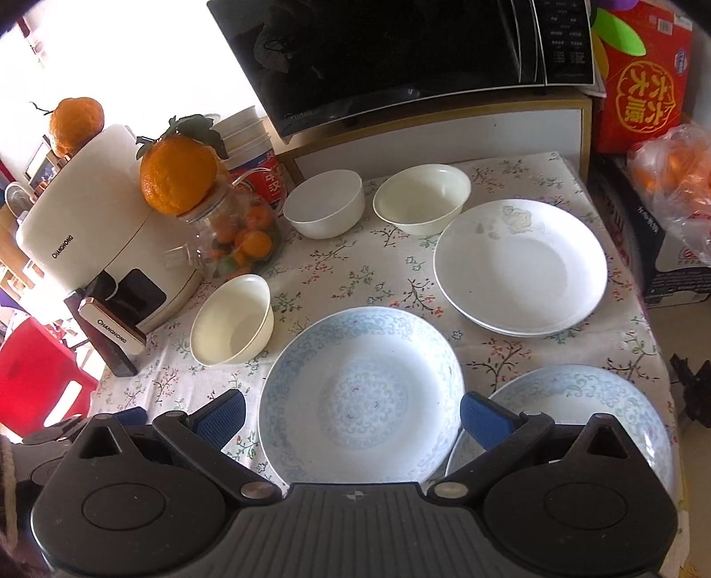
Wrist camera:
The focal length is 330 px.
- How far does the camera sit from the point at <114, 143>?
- 31.7 cm
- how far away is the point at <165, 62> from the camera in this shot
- 49.7 cm
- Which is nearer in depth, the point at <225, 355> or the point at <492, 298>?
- The point at <492, 298>
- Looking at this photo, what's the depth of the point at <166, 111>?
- 60.3 cm
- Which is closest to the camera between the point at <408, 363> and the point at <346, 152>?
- The point at <408, 363>
